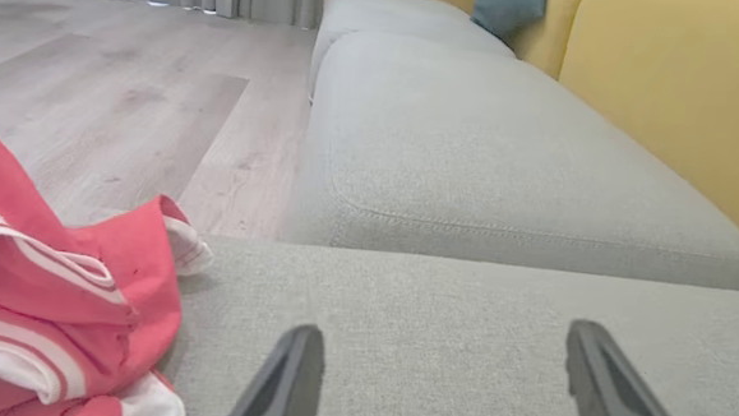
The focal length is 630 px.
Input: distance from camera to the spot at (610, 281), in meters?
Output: 0.493 m.
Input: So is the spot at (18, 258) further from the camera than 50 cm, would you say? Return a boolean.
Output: False
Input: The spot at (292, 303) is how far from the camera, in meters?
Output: 0.390 m.
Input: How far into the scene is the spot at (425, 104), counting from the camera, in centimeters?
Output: 96.5 cm.
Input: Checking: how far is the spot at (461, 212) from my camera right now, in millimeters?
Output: 664 mm.
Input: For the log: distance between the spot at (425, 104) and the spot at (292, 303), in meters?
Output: 0.628 m.
